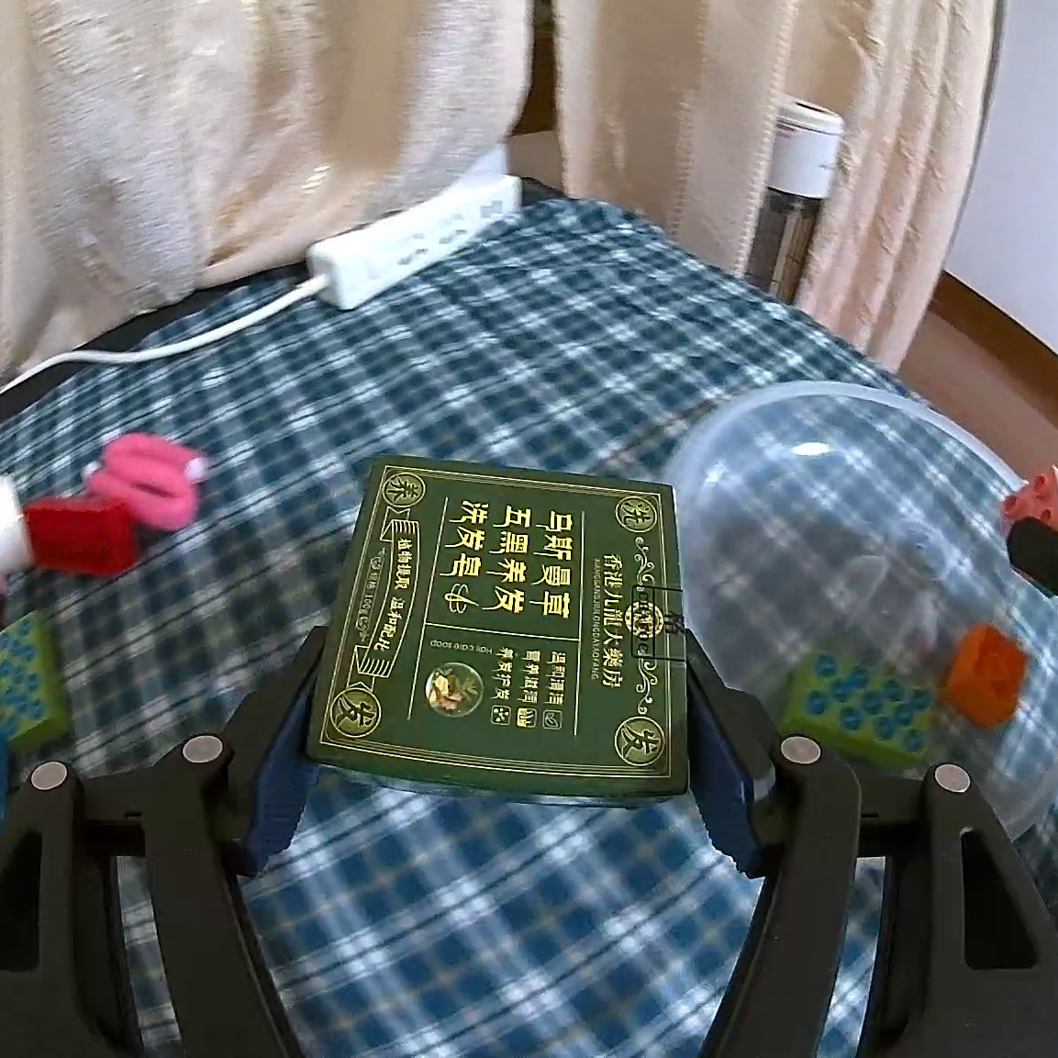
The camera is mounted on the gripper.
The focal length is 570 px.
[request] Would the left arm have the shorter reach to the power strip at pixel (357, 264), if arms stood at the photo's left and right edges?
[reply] Yes
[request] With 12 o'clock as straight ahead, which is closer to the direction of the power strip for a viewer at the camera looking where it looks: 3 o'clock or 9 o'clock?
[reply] 9 o'clock
